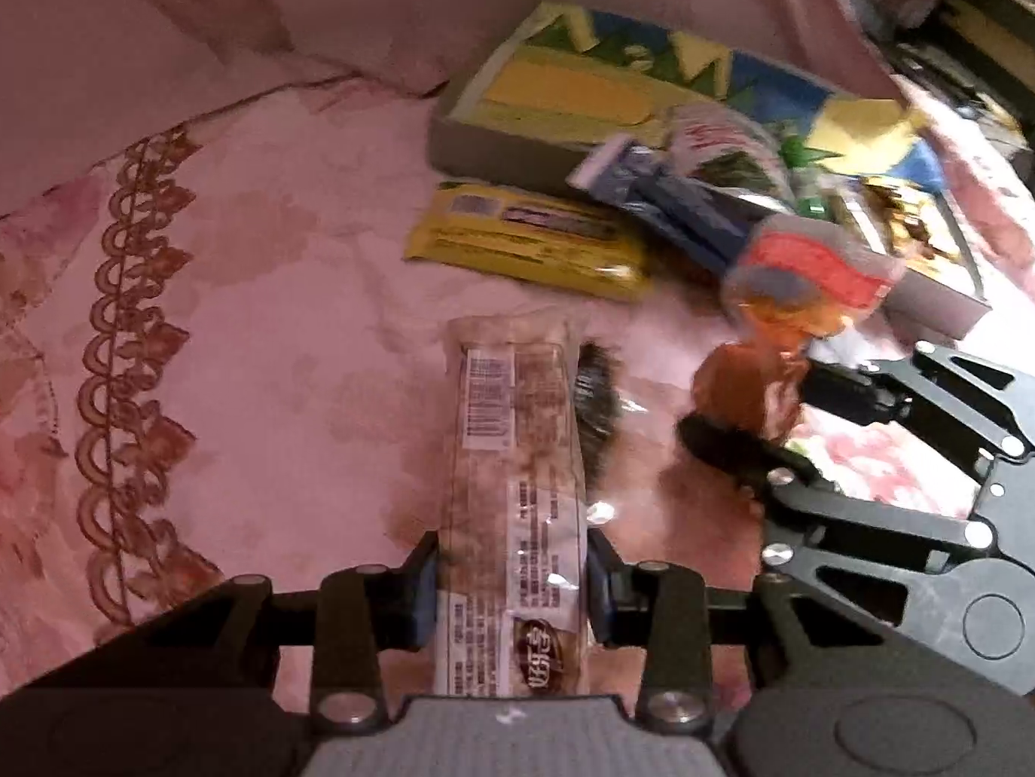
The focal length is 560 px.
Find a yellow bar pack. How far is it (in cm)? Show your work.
Location: (535, 238)
Opposite edges: (422, 217), (644, 259)
Apparent size = √((644 − 422)² + (259 − 217)²) = 226 px
True size ≈ 10.6 cm
Depth = focal length × true size / apparent size = 560 × 10.6 / 226 = 26.3 cm
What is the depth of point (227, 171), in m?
0.257
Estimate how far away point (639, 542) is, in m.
0.186
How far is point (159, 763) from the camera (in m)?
0.043
